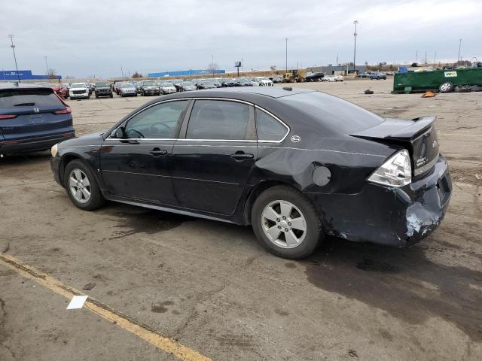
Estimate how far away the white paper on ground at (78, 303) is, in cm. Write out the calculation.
Edge pixels: (66, 309), (87, 296)
Physical size ≈ 20.0 cm
Size in the image = sqrt((87 - 66)^2 + (309 - 296)^2) = 25 px
Focal length ≈ 410 px
Depth = focal length * physical size / size in the image = 410 * 20.0 / 25 = 328.0 cm
